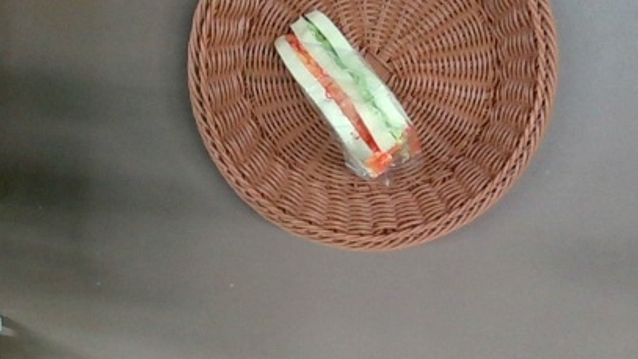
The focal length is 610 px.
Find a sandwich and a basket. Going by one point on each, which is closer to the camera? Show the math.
Sandwich: pixel (347, 97), depth ≈ 44.8 cm
Basket: pixel (491, 0), depth ≈ 49.4 cm
Comparison: 44.8 < 49.4
Answer: sandwich
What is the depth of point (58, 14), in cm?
53.2
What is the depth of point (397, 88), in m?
0.525
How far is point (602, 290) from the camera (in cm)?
59.3
